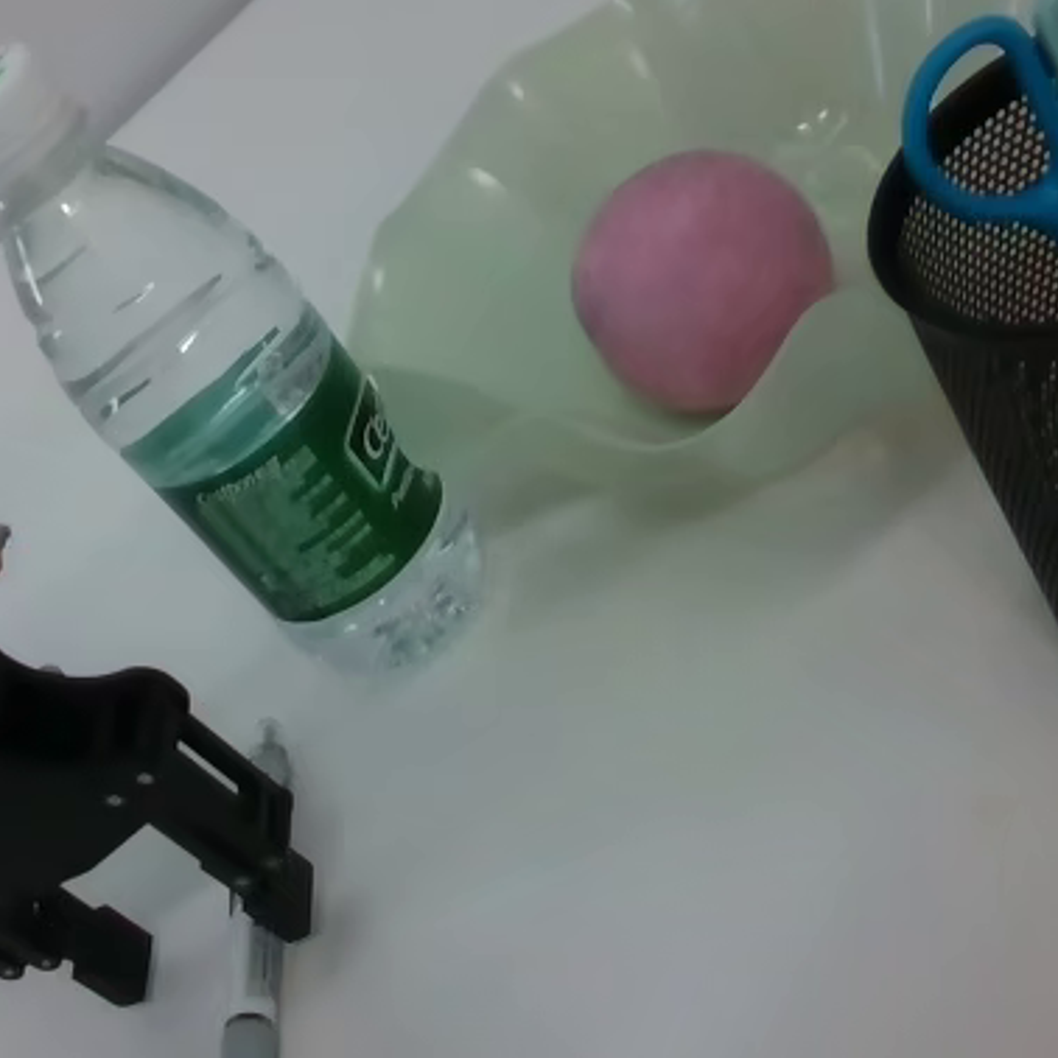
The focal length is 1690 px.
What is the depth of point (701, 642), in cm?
39.8
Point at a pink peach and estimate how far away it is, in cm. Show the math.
Location: (701, 275)
Edge pixels: (613, 374), (777, 172)
Apparent span = √((777 - 613)² + (374 - 172)²) = 260 px
Physical span ≈ 6.4 cm
Depth = focal length · physical span / apparent span = 1690 · 6.4 / 260 = 41.6 cm
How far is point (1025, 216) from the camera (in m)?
0.291
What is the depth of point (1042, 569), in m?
0.317
